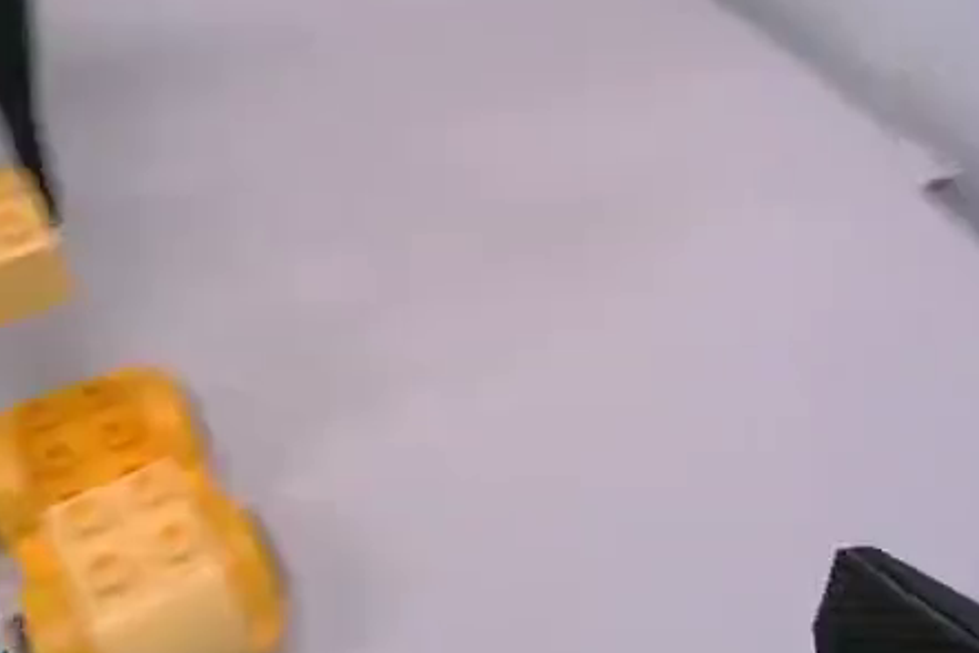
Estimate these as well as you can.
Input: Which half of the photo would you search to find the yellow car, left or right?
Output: left
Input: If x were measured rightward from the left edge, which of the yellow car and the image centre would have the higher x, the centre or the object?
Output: the centre
